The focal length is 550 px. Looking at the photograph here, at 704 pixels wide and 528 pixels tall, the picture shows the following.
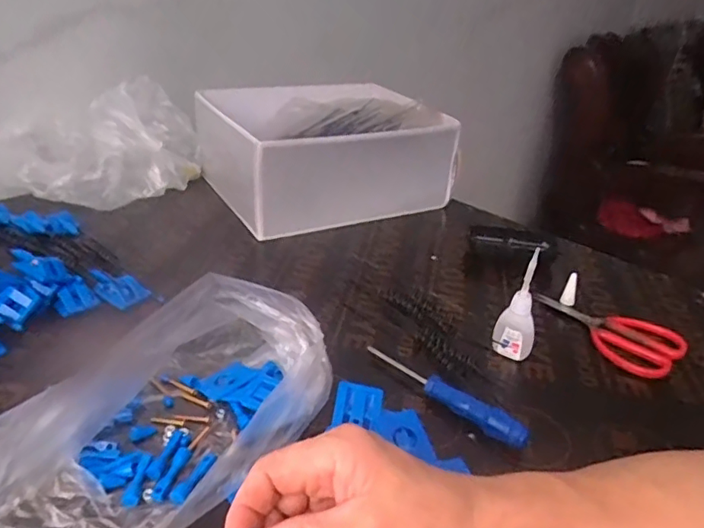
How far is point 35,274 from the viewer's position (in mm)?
518

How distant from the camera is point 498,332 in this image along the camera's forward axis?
0.491 metres

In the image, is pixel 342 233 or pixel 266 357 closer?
pixel 266 357

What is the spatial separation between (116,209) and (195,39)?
30.8cm

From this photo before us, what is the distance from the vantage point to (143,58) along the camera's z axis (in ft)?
2.950

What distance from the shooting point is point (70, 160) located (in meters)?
0.734

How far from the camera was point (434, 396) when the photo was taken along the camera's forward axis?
0.444 metres

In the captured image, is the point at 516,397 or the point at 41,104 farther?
the point at 41,104

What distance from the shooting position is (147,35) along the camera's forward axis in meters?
0.869

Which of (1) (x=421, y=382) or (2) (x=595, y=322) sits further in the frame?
(2) (x=595, y=322)

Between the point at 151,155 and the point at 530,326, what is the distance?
21.84 inches

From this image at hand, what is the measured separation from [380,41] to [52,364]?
20.73 inches

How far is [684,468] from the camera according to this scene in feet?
1.034

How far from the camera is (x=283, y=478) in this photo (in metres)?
0.273

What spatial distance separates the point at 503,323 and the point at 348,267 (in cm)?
20.7

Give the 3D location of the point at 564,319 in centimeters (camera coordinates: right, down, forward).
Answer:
(21.8, 5.7, 55.9)

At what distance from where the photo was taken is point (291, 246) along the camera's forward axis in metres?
0.653

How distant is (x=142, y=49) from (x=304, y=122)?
0.296 meters

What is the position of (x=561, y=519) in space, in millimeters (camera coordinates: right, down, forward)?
(109, 133, 284)

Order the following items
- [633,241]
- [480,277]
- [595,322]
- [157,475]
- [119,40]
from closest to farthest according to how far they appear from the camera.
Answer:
[157,475] → [595,322] → [480,277] → [119,40] → [633,241]

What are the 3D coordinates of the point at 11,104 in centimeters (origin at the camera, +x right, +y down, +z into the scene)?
(-56.0, -26.2, 93.6)

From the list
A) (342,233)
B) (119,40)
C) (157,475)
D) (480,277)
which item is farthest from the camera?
(119,40)

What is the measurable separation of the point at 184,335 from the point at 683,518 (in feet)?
1.126
